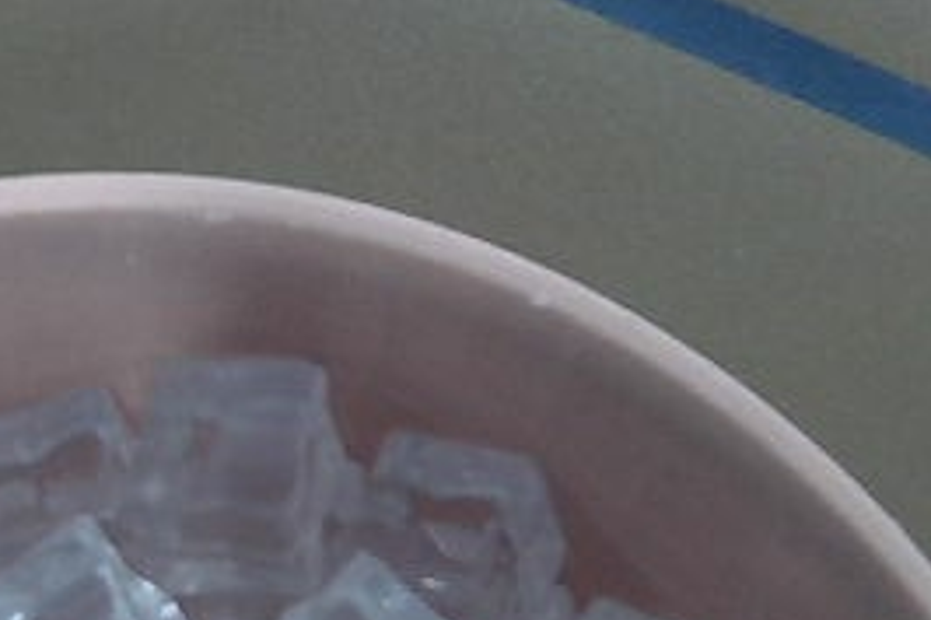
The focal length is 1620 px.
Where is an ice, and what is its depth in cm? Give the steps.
Location: (239, 457)
Edge pixels: (227, 591), (235, 357)
Span in the image = sqrt((235 - 227)^2 + (591 - 357)^2) = 234 px
True span ≈ 2.9 cm
Depth = focal length * true span / span in the image = 1620 * 2.9 / 234 = 20.1 cm
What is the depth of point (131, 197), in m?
0.155
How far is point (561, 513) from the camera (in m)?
0.201
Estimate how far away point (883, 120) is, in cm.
25.9
